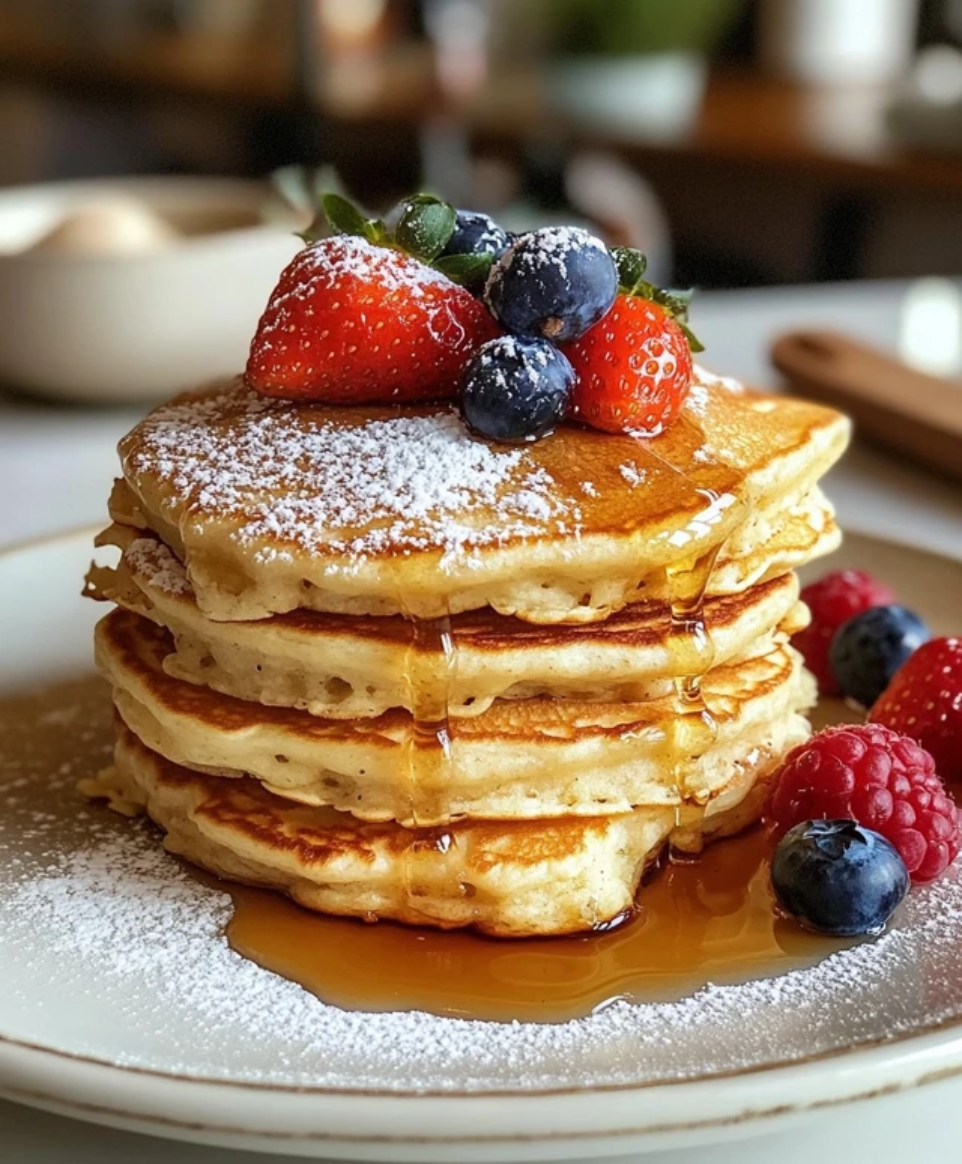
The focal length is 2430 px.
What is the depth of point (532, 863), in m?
0.302
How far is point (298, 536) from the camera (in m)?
0.297
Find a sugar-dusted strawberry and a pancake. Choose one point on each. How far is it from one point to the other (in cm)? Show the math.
Sugar-dusted strawberry: at (369, 321), depth: about 31.8 cm
Pancake: at (460, 504), depth: about 29.9 cm
Difference across the image: about 2.7 cm
Depth difference = 31.8 - 29.9 = 1.9 cm
Distance = sqrt(difference across the image^2 + depth difference^2) = sqrt(2.7^2 + 1.9^2) = 3.3 cm
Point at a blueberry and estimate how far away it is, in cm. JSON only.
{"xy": [837, 877], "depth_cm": 29.5}
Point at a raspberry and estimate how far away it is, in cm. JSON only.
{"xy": [833, 614], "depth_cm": 38.4}
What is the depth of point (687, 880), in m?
0.314
